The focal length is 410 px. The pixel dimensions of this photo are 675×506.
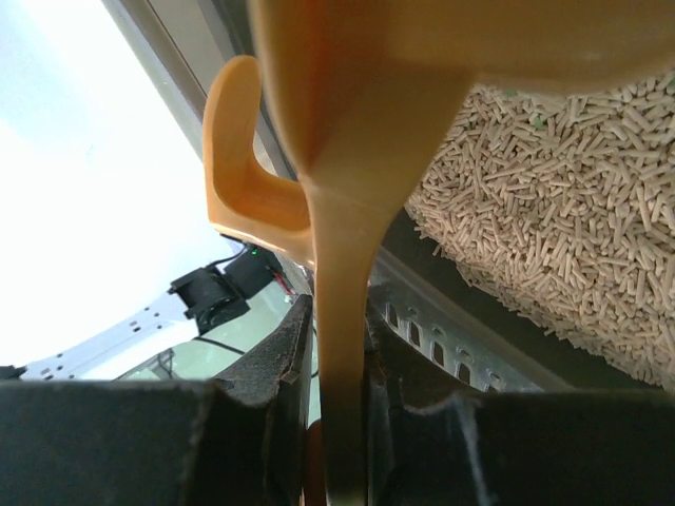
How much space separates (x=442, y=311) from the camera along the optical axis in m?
0.118

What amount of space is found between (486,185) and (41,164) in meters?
0.766

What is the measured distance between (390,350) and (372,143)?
49 mm

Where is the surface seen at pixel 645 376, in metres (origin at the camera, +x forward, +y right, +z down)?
(0.140, 0.105, 0.042)

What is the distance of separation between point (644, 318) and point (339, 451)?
96 mm

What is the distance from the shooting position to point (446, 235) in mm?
156

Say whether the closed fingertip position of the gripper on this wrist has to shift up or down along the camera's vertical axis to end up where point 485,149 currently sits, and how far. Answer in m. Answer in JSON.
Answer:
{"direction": "up", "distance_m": 0.049}

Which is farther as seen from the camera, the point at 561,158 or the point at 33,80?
the point at 33,80

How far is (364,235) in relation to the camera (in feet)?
0.260

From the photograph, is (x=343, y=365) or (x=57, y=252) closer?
(x=343, y=365)

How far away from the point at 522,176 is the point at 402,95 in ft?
0.247

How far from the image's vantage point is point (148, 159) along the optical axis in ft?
2.524

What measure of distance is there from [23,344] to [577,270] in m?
0.958

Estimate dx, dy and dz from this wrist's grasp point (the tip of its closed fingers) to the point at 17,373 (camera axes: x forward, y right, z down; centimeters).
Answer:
(33.7, -38.4, 12.7)

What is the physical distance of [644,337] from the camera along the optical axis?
4.87 inches

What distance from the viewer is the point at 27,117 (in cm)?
62.7

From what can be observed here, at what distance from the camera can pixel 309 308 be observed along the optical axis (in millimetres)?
133

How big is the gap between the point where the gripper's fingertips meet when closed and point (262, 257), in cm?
51.5

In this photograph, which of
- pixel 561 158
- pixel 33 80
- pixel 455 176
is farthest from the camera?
pixel 33 80

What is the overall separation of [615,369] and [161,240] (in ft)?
2.828

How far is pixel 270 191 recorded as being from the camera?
0.404ft

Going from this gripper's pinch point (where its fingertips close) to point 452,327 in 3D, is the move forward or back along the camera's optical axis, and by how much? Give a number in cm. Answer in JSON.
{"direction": "back", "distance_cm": 3.3}

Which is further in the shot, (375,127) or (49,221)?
(49,221)

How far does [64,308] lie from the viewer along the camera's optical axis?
0.797m

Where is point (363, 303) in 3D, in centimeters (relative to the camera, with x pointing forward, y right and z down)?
(8.5, 0.5, 1.0)

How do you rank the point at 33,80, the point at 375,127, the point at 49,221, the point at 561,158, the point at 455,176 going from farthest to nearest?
the point at 49,221, the point at 33,80, the point at 455,176, the point at 561,158, the point at 375,127

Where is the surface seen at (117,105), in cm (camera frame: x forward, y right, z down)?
(69.5, -38.0, -25.0)
